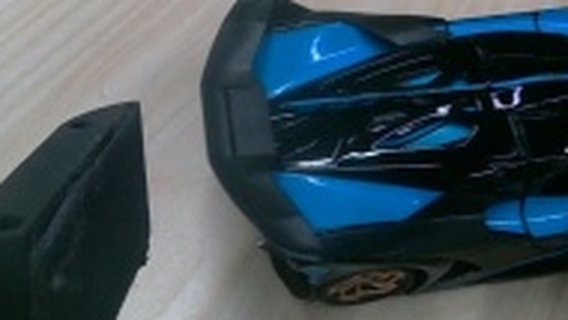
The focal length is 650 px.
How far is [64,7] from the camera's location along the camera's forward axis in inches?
7.29

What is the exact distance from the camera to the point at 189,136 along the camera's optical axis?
0.167m

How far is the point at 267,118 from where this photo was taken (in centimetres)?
13.5

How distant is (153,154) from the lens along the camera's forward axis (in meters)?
0.163

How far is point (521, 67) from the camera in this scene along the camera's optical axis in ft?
0.470

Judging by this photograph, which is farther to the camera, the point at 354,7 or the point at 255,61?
the point at 354,7

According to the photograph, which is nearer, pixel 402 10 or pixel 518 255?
pixel 518 255

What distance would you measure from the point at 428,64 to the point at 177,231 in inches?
2.73

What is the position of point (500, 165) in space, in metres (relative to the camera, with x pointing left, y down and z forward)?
(-0.045, 0.001, 0.135)

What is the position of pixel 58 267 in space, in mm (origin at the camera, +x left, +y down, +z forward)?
(24, 11, 71)

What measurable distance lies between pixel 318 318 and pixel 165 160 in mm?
53

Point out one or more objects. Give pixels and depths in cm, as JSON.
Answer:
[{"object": "glossy blue-and-black toy car", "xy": [461, 139], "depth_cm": 13.6}]

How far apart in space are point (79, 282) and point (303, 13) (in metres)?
0.096

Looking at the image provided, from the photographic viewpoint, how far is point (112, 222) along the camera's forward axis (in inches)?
3.36

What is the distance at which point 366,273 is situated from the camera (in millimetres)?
131

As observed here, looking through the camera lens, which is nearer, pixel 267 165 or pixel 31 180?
pixel 31 180

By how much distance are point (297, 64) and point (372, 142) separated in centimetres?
2.5

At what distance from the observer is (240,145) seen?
0.424ft
